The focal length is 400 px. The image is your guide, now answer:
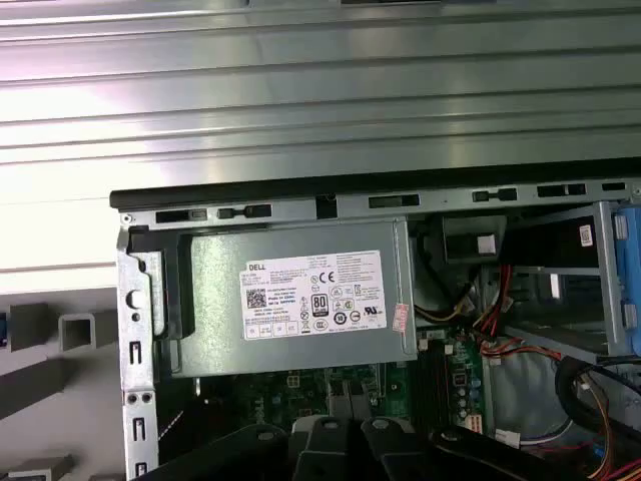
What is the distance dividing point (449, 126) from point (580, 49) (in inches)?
6.18

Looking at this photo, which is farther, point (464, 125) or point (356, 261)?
point (464, 125)

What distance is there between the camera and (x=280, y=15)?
1.268 ft

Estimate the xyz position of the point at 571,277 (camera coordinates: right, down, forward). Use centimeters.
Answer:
(23.3, 2.9, 36.5)

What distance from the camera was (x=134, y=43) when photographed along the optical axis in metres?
0.382

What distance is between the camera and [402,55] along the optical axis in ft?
1.269

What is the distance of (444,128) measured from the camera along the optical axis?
1.261 ft

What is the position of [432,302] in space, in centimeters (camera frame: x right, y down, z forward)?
(10.3, 5.2, 36.6)

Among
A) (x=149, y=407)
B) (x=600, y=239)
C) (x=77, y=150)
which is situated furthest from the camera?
(x=77, y=150)

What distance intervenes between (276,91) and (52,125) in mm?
218

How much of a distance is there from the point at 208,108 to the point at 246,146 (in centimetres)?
5.3

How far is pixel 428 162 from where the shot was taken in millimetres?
382

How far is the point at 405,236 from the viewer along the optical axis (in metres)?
0.218

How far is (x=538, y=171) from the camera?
21.1cm

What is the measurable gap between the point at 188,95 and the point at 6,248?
22.5cm

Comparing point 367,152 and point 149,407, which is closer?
point 149,407

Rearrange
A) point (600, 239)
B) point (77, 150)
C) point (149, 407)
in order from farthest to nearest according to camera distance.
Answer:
1. point (77, 150)
2. point (600, 239)
3. point (149, 407)

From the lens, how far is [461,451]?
0.311 feet

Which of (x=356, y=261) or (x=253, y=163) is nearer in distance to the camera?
(x=356, y=261)

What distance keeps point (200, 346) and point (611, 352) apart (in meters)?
0.224

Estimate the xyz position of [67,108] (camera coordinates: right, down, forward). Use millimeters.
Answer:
(-244, -132, 378)

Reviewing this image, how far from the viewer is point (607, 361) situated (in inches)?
8.80

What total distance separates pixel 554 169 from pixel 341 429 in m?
0.186
